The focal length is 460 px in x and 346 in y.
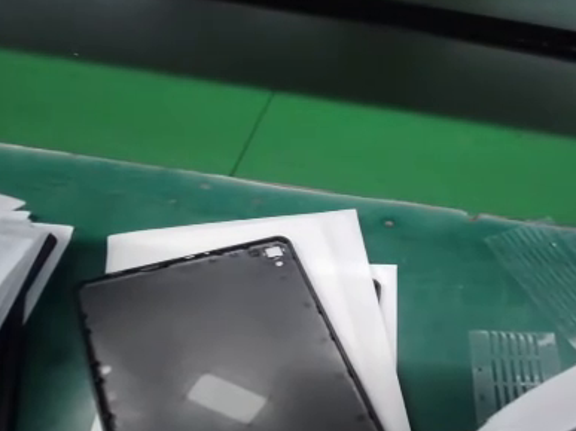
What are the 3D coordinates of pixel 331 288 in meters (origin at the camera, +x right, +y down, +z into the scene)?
(0.026, 0.058, 0.273)

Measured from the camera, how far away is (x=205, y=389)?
0.794ft

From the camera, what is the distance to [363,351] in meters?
0.25

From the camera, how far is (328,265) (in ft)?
0.93

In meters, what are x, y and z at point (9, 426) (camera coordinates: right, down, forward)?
(-0.134, 0.140, 0.245)

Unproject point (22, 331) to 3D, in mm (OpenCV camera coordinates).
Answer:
(-143, 88, 285)

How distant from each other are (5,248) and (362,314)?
0.18 m

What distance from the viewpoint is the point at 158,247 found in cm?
29.8

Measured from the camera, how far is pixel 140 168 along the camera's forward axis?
0.35m

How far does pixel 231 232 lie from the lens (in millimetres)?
301

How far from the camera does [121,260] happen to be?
297 millimetres

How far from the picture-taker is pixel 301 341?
0.25 m

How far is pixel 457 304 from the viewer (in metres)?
0.28
